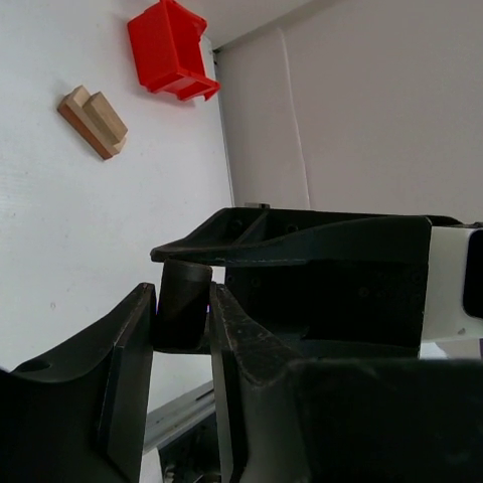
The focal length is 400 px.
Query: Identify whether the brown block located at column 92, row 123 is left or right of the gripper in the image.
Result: left
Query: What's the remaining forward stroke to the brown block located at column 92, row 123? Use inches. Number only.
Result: 13.4
